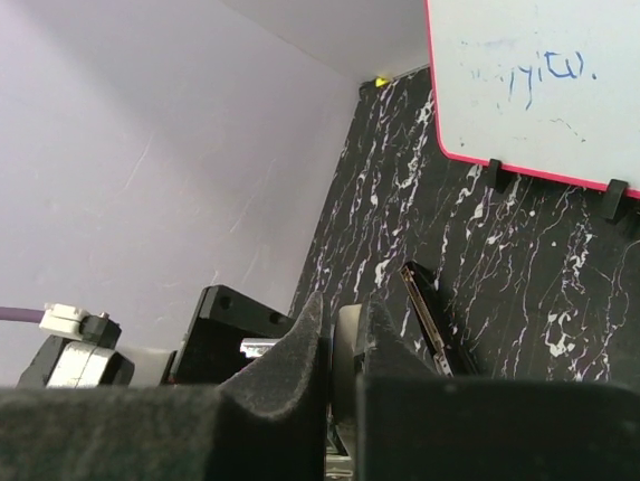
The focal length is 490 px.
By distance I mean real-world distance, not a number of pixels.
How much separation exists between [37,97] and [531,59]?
0.705 metres

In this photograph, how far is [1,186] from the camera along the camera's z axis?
2.486ft

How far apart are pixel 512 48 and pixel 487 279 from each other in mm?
235

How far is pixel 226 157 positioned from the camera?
2.934 ft

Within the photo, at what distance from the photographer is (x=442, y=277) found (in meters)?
0.577

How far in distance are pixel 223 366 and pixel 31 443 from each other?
275 mm

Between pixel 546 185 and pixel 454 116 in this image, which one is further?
pixel 454 116

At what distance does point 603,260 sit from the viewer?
1.313 feet

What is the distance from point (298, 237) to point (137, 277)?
295 millimetres

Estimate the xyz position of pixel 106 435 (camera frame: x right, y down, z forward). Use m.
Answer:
(-0.014, 0.013, 0.033)

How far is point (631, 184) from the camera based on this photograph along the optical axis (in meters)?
0.346

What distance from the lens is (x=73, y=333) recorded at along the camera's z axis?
0.821 ft

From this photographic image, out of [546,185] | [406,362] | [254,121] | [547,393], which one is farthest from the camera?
[254,121]

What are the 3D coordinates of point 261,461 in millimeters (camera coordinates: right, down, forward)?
(-6, 22, 50)

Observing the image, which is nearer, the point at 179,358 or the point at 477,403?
the point at 477,403

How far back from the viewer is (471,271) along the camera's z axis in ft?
1.764

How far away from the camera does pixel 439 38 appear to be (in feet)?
1.778

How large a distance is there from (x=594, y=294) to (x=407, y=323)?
0.831ft

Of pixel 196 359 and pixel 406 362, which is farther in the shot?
pixel 196 359

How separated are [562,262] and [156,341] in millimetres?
676

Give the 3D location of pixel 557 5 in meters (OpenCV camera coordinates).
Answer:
(0.192, -0.191, 0.372)

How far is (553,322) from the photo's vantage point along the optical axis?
1.391ft

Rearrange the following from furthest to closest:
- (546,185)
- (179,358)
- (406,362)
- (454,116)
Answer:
(454,116) > (546,185) > (179,358) > (406,362)
